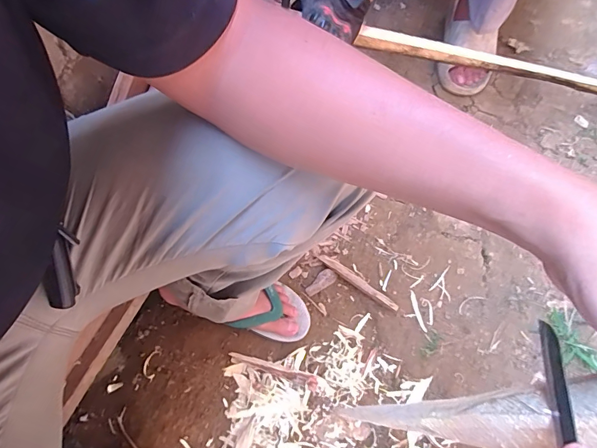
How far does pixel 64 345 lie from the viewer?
1.361 feet

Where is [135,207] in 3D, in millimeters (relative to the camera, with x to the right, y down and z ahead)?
(-150, -15, 362)

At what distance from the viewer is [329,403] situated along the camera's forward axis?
2.148 feet

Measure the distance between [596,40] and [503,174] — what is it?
1.190m

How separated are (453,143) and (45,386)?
422mm

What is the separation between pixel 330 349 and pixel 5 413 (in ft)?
1.592

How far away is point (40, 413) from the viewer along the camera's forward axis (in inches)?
14.67

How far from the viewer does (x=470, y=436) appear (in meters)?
0.308

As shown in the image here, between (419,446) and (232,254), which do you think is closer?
(232,254)

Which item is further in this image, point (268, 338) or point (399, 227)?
point (399, 227)

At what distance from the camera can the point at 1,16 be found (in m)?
0.190

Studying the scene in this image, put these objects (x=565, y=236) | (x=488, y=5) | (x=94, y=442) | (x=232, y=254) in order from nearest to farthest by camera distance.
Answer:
(x=565, y=236) < (x=232, y=254) < (x=94, y=442) < (x=488, y=5)

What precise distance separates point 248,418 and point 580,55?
1143 millimetres

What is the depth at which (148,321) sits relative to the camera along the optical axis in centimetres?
69.4

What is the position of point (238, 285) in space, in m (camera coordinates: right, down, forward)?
(-0.087, 0.089, 0.575)

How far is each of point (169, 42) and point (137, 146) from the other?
0.463 feet

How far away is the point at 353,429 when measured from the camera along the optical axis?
0.643 m

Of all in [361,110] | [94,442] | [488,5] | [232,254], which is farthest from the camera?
[488,5]

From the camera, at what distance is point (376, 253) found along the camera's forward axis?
81.0 cm

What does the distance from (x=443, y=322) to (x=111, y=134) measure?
662 mm

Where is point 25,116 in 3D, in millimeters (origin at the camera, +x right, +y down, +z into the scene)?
(-162, -64, 230)

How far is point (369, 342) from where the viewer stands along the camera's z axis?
732mm

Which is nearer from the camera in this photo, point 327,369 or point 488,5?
point 327,369
